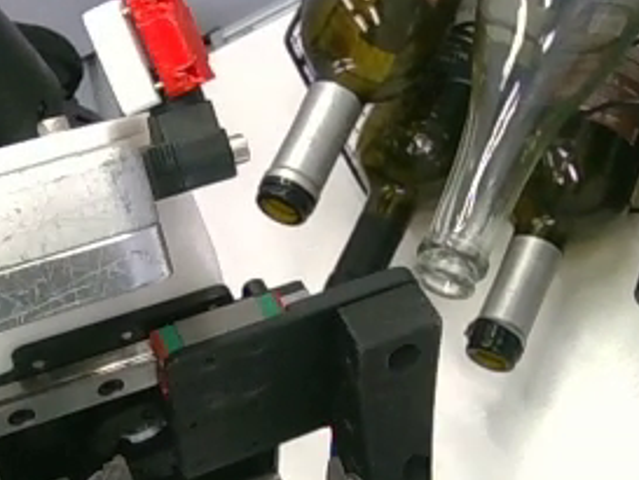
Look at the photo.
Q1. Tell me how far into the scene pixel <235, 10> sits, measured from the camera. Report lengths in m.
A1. Close to 0.805m.

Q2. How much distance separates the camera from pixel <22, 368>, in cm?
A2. That's 19.2cm.

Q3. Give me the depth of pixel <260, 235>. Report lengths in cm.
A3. Close to 64.0cm.

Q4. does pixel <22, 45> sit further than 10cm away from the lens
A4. yes

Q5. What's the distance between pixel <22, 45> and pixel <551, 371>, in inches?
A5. Roughly 14.7in.

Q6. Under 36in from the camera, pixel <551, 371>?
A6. yes

